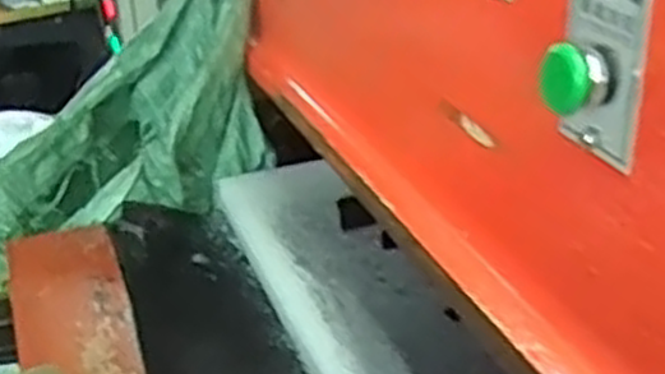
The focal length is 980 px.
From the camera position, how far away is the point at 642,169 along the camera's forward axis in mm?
483

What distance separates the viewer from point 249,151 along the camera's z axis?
112.7 cm

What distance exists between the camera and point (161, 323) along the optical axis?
0.882 metres

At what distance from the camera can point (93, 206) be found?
107.2cm

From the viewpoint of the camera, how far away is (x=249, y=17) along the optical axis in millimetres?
1084

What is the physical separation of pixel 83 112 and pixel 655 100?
737 mm

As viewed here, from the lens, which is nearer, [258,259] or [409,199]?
[409,199]

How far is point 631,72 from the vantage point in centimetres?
47.7

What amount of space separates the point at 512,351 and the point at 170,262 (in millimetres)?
467

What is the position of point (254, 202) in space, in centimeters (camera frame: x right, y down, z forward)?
(-8.5, 1.7, 106.8)

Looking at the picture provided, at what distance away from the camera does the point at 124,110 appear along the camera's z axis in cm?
112.5

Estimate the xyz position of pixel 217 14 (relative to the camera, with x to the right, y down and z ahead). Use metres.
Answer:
(-0.130, -0.193, 1.107)

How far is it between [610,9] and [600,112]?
0.160 ft

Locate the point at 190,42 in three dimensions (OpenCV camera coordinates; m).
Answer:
(-0.162, -0.165, 1.118)

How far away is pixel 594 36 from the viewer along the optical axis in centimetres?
49.6

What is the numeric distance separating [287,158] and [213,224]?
115mm

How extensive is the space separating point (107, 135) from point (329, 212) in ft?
0.987

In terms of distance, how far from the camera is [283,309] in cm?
88.8

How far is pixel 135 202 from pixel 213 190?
0.103 m
